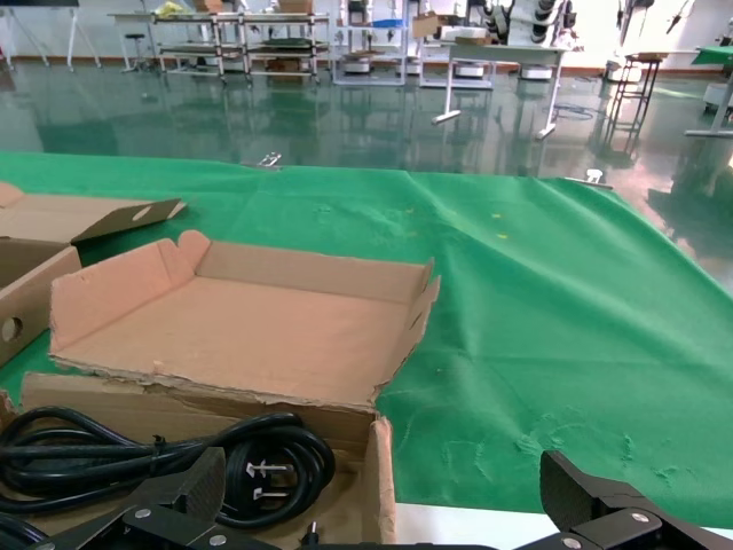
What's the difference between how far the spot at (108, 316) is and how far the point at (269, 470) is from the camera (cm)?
10.6

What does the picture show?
Open cardboard boxes, one holding a coiled black power cable, sit on a green-covered table between two dark gripper fingers, with tables, shelves and equipment in the background.

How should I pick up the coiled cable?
Grip the tied bundle

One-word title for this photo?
Unboxing

